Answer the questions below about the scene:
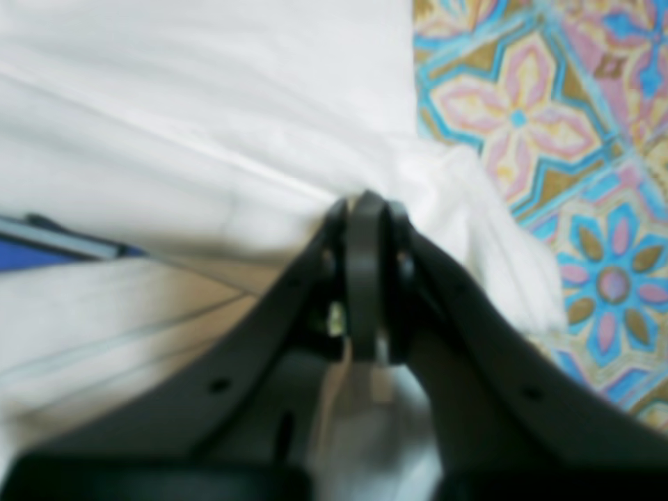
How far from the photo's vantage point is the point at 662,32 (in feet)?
0.596

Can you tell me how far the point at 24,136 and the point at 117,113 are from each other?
37 mm

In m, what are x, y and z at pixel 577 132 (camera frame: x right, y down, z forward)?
(0.119, -0.058, 0.174)

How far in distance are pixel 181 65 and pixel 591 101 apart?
192mm

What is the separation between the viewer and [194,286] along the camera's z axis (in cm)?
16.3

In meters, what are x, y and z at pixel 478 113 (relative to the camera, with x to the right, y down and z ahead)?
(0.068, -0.065, 0.174)

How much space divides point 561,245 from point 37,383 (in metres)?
0.227

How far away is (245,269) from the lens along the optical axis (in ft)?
0.537

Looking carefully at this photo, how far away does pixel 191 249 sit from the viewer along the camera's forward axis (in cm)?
16.4

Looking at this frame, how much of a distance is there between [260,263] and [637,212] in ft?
0.589

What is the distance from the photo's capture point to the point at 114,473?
4.2cm

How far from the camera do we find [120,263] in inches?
6.39

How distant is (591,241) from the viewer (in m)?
0.170

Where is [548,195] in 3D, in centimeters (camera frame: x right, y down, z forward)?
(10.2, -2.6, 17.1)

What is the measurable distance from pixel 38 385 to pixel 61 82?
122 millimetres

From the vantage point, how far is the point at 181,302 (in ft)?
0.531

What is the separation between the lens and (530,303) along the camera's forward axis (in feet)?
0.545

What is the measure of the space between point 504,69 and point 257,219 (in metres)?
0.137
